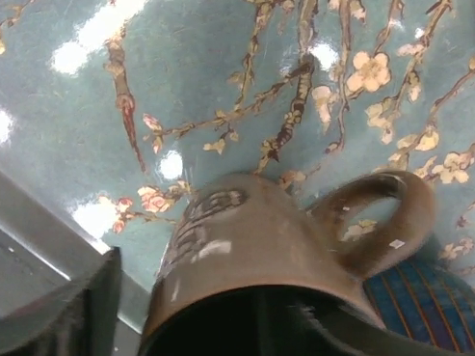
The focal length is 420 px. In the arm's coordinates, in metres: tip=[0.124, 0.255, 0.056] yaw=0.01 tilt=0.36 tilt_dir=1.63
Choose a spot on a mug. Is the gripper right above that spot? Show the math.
Mug: pixel (250, 246)
Where the gripper would land: (189, 209)
Offset right in the image ~ 0.018 m
Offset up in the image ~ 0.027 m (as if seen from straight overhead; perspective puts the point's pixel below the landing spot)
Image right, in the arm's axes = (cos(yaw), sin(yaw)) = (cos(0.01), sin(0.01)) = (1.000, 0.010)
Image up, in the arm's axes = (-sin(yaw), cos(yaw)) = (-0.010, 1.000)
Move = offset right * image right + offset up * image up = 0.018 * (1.000, 0.010) + 0.027 * (-0.010, 1.000) = (0.018, 0.027) m
Target = tip + move = (0.124, 0.255) + (0.018, 0.027) = (0.142, 0.282) m
Length of the move = sqrt(0.018**2 + 0.027**2) = 0.032 m
Lined up (within 0.02 m)? 0.032 >= 0.02, so no
